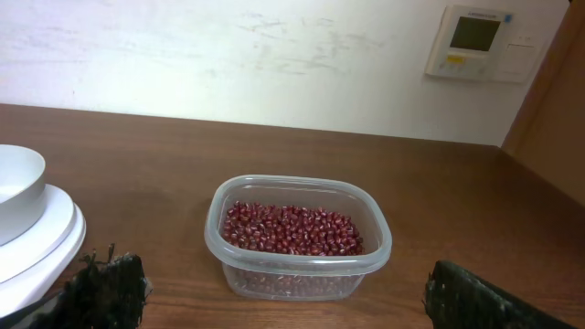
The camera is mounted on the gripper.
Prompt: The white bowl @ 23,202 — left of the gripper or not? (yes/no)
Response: yes

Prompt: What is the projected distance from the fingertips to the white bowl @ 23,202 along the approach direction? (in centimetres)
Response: I'd say 13.3 centimetres.

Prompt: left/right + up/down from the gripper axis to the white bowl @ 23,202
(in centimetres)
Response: Move 22.0 centimetres left and 5.8 centimetres down.

